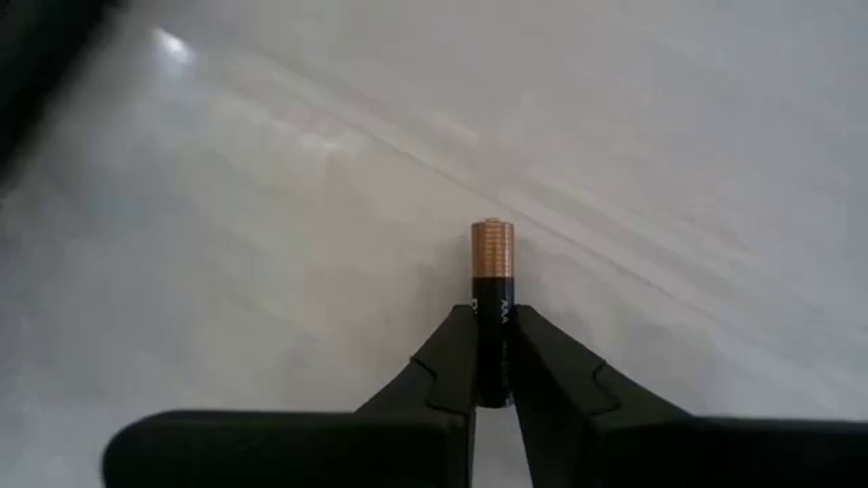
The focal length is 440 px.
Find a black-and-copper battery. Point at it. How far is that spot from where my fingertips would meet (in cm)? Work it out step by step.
Where the fingertips would meet: pixel (478, 325), depth ≈ 11.0 cm
Black-and-copper battery: pixel (492, 302), depth ≈ 9.7 cm
Forward = object depth - fingertip depth = 9.7 - 11.0 = -1.3 cm
Right of the fingertips ≈ 0.2 cm
Down from the fingertips ≈ -0.7 cm
Total distance = √(forward² + right² + down²) = √((-1.3)² + 0.2² + (-0.7)²) = 1.5 cm
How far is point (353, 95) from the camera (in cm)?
12.4
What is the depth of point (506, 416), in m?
0.12
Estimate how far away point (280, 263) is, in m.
0.12
